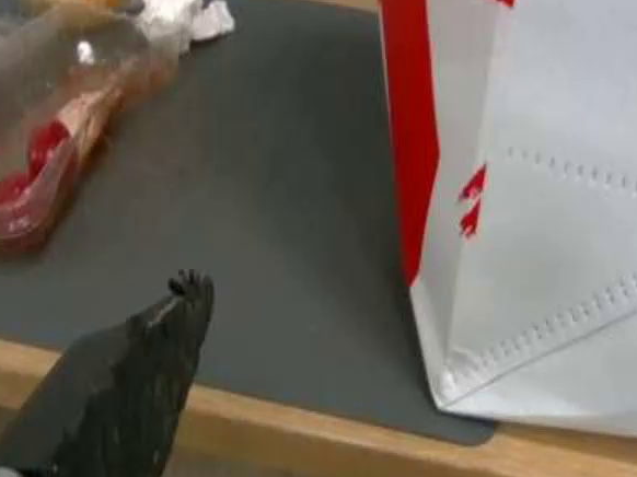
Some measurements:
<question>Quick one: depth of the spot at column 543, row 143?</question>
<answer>17.7 cm from the camera.</answer>
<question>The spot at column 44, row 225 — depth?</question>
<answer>It's 31.4 cm away.</answer>
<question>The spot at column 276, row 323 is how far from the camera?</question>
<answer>27.4 cm or so.</answer>
